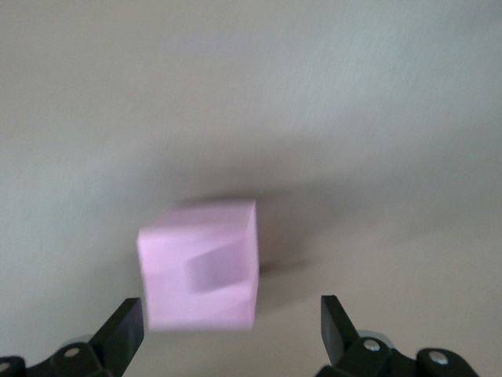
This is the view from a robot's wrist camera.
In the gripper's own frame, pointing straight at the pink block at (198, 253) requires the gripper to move up.
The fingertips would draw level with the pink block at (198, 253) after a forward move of 0.8 centimeters.
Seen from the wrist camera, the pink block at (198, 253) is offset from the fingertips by 2.0 centimeters to the left.
